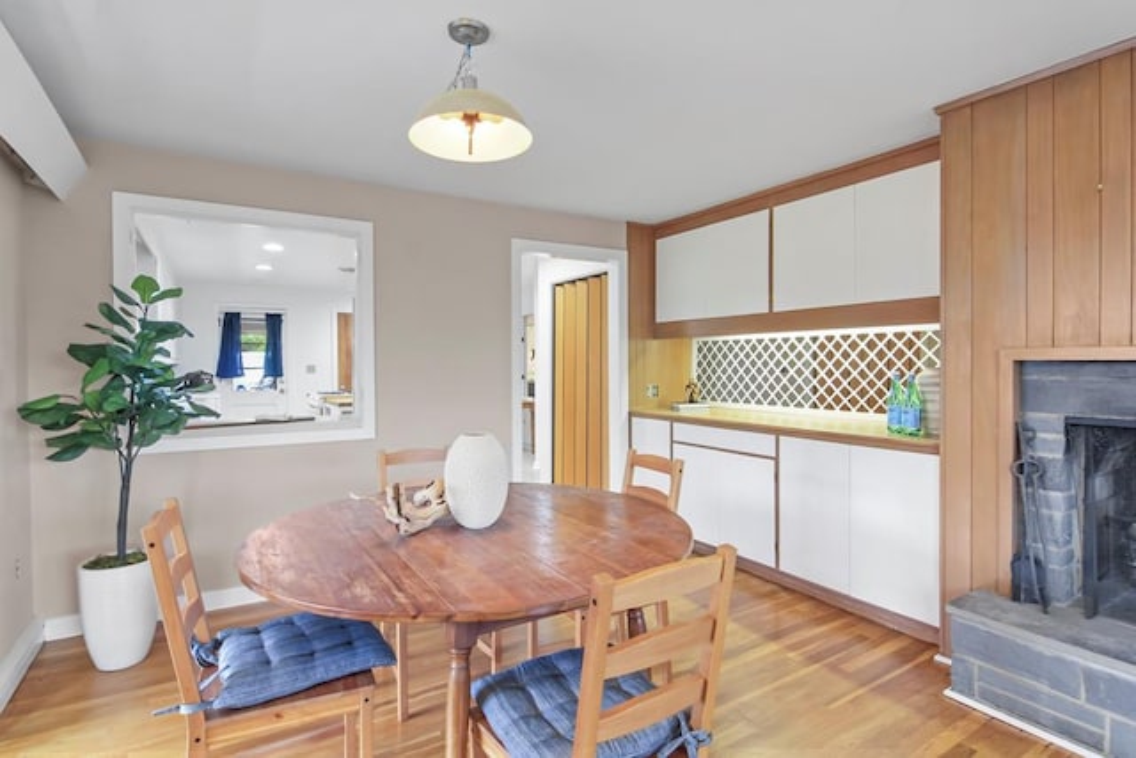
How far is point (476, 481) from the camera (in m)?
1.802
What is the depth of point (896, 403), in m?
2.940
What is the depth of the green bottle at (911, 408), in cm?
286.9
